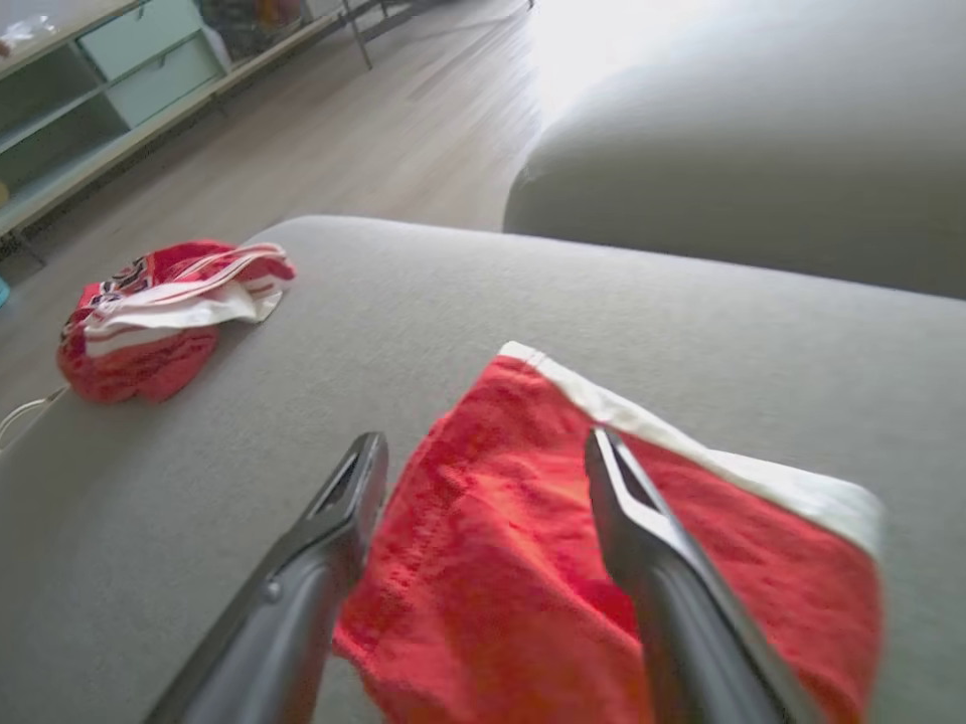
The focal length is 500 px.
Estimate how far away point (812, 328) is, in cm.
24.7
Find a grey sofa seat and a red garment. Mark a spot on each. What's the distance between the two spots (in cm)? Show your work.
Grey sofa seat: pixel (863, 142), depth ≈ 36.2 cm
Red garment: pixel (139, 335), depth ≈ 34.1 cm
Gap in the image plane ≈ 54.3 cm
Depth gap = 36.2 - 34.1 = 2.1 cm
Distance = √(gap in the image plane² + depth gap²) = √(54.3² + 2.1²) = 54.3 cm
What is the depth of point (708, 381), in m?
0.24
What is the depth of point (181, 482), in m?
0.29
